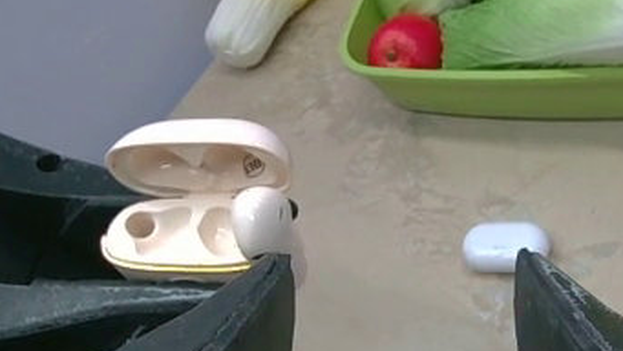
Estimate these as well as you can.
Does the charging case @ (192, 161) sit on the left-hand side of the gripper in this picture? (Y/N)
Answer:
Y
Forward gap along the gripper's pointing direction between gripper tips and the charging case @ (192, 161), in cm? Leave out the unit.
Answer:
4.5
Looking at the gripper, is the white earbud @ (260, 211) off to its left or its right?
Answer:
left
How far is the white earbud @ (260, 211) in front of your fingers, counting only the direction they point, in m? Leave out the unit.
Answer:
0.026
